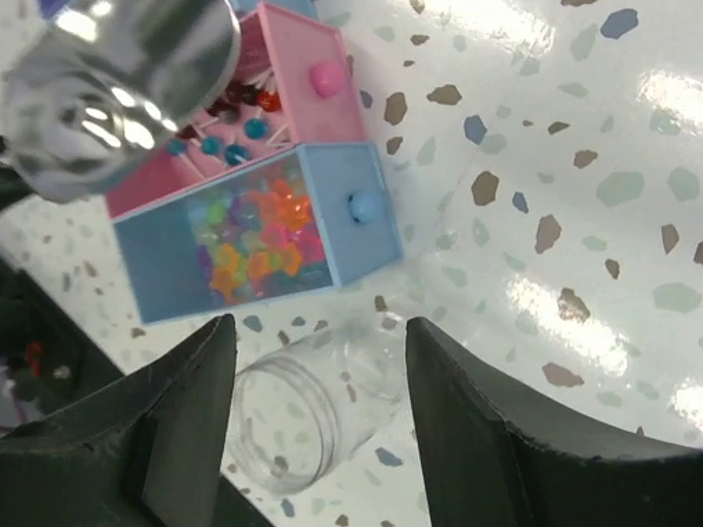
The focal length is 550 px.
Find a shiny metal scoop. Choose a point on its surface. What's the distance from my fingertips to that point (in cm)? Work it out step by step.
Where the fingertips would meet: at (318, 328), depth ≈ 14.9 cm
Shiny metal scoop: at (139, 54), depth ≈ 17.9 cm
Forward = object depth - fingertip depth = 17.9 - 14.9 = 3.0 cm
Right of the fingertips ≈ -6.0 cm
Down from the fingertips ≈ -8.7 cm
Total distance = sqrt(forward^2 + right^2 + down^2) = sqrt(3.0^2 + (-6.0)^2 + (-8.7)^2) = 11.0 cm
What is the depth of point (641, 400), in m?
0.272
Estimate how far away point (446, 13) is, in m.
0.295
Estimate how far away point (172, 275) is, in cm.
38.8
